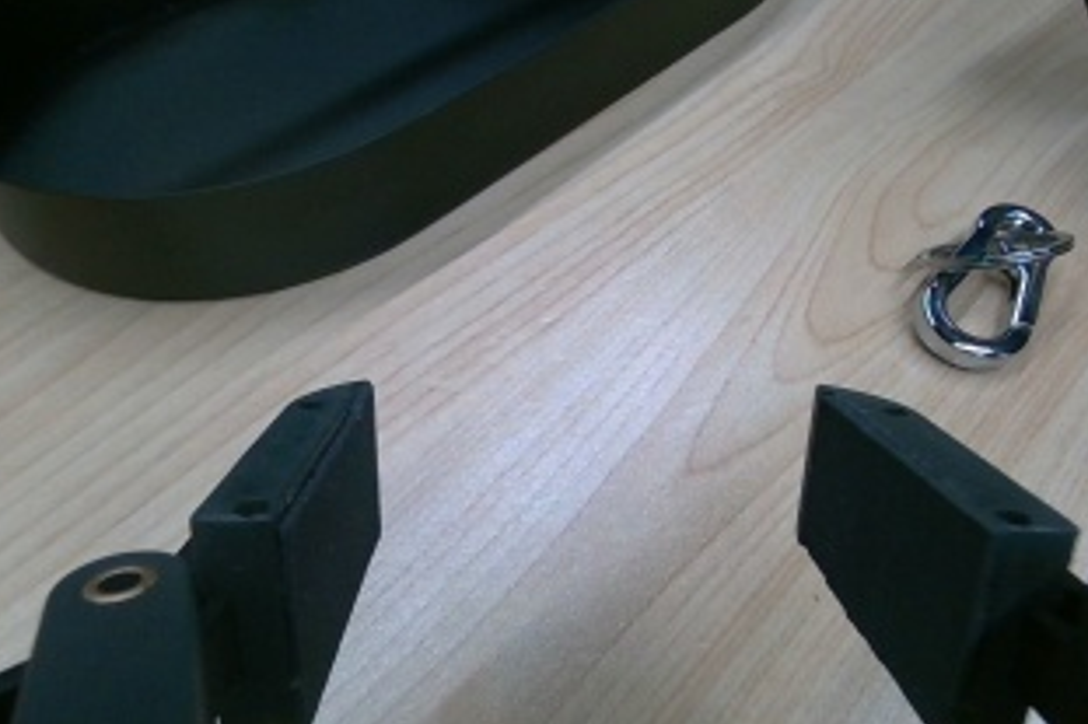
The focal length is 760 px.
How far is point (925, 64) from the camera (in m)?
0.229
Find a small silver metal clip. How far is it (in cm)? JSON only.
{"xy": [1016, 243], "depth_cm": 16.8}
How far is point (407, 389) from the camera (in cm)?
16.2
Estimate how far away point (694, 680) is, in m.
0.124
